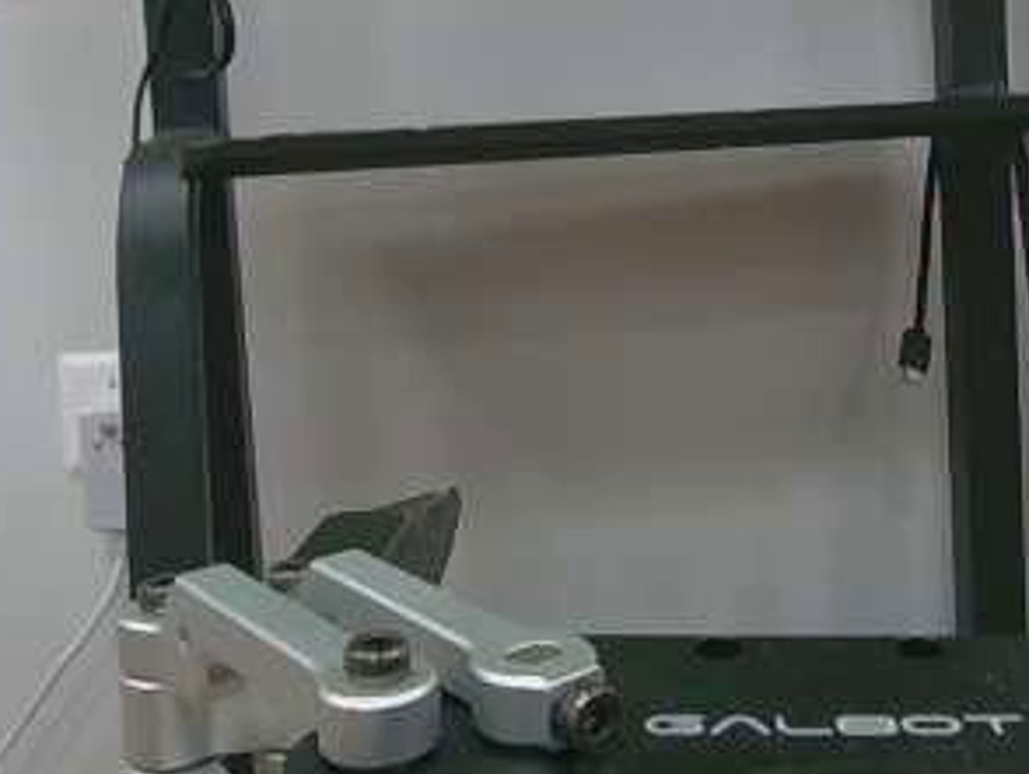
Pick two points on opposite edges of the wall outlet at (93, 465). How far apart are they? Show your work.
Real size: about 12.2 cm
Opposite edges: (87, 356), (97, 527)
Size in pixels = sqrt((97 - 87)^2 + (527 - 356)^2) = 171 px
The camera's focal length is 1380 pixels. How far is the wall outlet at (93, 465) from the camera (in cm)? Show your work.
Distance = focal length * real size / size in pixels = 1380 * 12.2 / 171 = 98.5 cm
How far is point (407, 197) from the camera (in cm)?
100.1
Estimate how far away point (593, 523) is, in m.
1.046
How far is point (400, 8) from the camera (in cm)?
99.4
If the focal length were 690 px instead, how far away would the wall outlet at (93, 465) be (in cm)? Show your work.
Distance = focal length * real size / size in pixels = 690 * 12.2 / 171 = 49.2 cm
